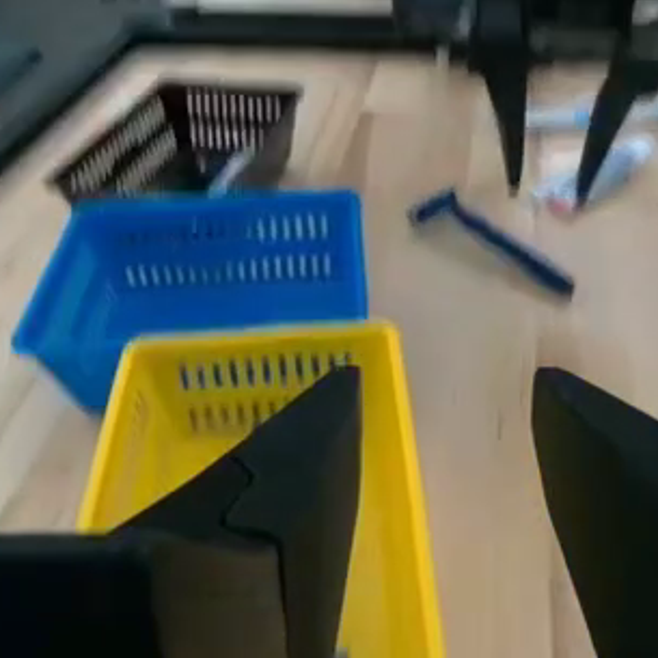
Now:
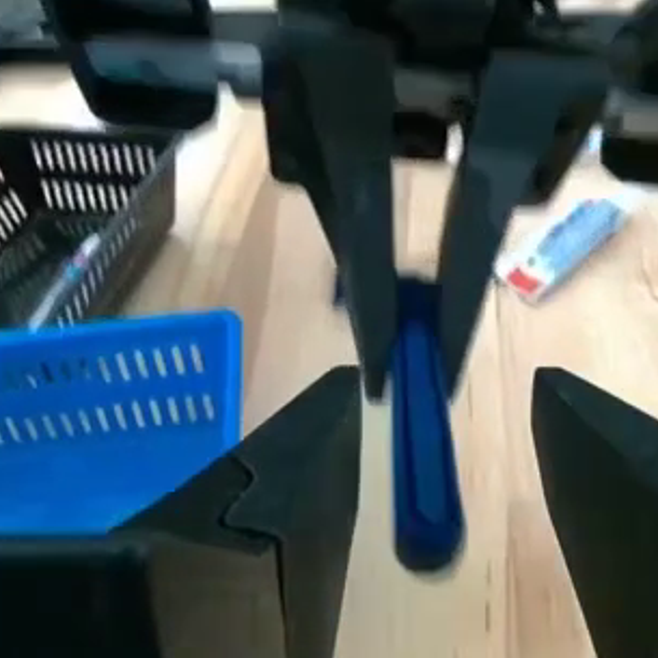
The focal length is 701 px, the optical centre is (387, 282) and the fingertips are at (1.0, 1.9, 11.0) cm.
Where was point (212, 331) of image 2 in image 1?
[338, 206]
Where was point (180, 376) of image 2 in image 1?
[311, 240]
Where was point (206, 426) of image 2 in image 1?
[325, 280]
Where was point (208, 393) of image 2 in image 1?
[329, 255]
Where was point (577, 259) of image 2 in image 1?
[600, 192]
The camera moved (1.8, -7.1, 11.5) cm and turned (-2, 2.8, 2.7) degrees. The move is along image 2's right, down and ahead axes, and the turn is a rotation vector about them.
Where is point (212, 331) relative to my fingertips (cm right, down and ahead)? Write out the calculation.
Match in image 1: (338, 206)
Lens distortion: small
Corrected for the turn = (338, 206) rotated by (2, -2.8, -2.7) degrees = (299, 184)
Disparity in y = 184 − 331 = -147 px
Pixels from centre = 184 − 282 = -98 px
Depth = (focal length × move down − pixels from centre × move ahead) ÷ disparity = (701 × (-7.1) − (-98) × 11.5) ÷ (-147) = (-4977.1 − (-1127)) ÷ (-147) = -3850.1 ÷ (-147) = 26.2 cm
Right of the camera = (x − centre x) × depth ÷ focal length = (212 − 387) × 26.2 ÷ 701 = -6.5 cm
Down from the camera = (y − centre y) × depth ÷ focal length = (331 − 282) × 26.2 ÷ 701 = 1.8 cm
Offset = (right, down, depth) − fingertips = (-6.5, 1.8, 26.2) − (1.0, 1.9, 11.0) = (-7.5, -0.1, 15.2) cm
Between the fingers? no
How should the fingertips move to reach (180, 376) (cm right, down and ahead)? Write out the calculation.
Match in image 1: (311, 240)
Lens distortion: small
Corrected for the turn = (311, 240) rotated by (2, -2.8, -2.7) degrees = (273, 220)
Disparity in y = 220 − 376 = -156 px
Pixels from centre = 220 − 282 = -62 px
Depth = (focal length × move down − pixels from centre × move ahead) ÷ disparity = (701 × (-7.1) − (-62) × 11.5) ÷ (-156) = (-4977.1 − (-713)) ÷ (-156) = -4264.1 ÷ (-156) = 27.3 cm
Right of the camera = (x − centre x) × depth ÷ focal length = (180 − 387) × 27.3 ÷ 701 = -8.1 cm
Down from the camera = (y − centre y) × depth ÷ focal length = (376 − 282) × 27.3 ÷ 701 = 3.7 cm
Offset = (right, down, depth) − fingertips = (-8.1, 3.7, 27.3) − (1.0, 1.9, 11.0) = (-9.1, 1.8, 16.3) cm
Between the fingers? no
